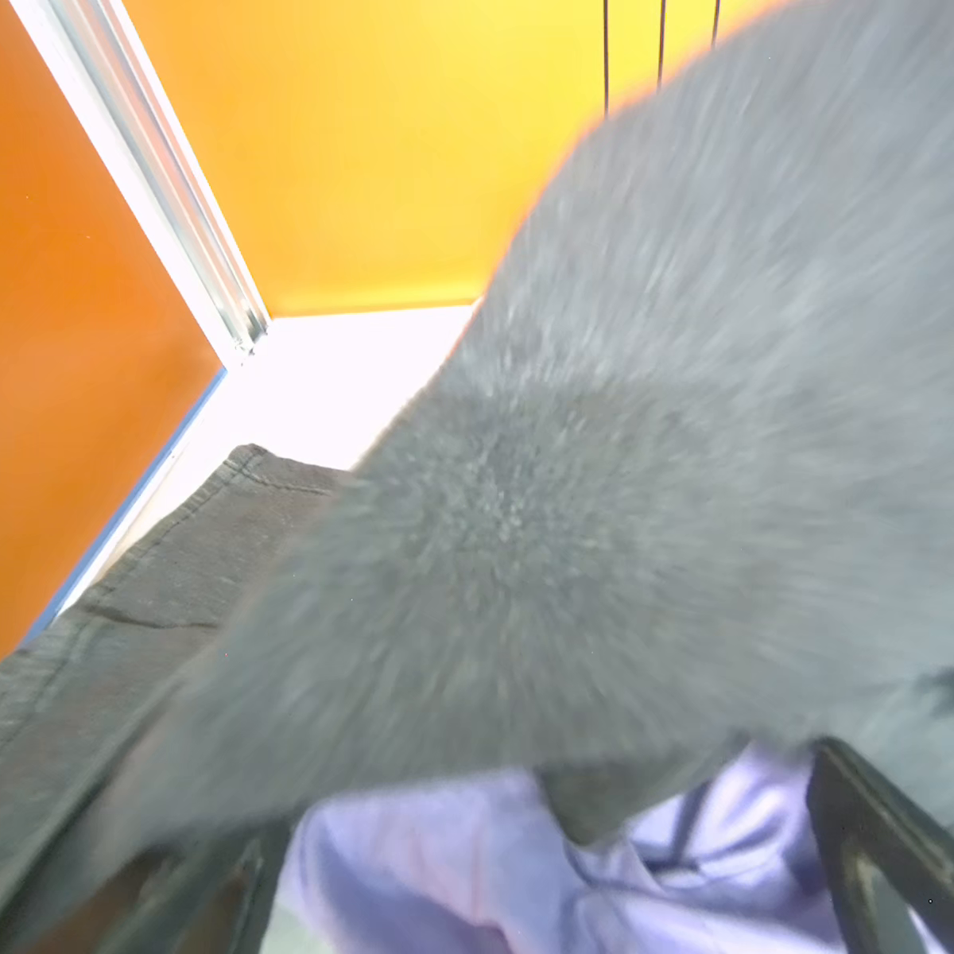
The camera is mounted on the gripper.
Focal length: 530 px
Operator: Left or right of the claw is the dark grey garment at (61, 697)?
Robot: Left
Operator: Give the along-axis distance from the fingertip plane to the dark grey garment at (61, 697). Give it in cm. No need to be exact. Write numbers in words.
Robot: Eleven centimetres
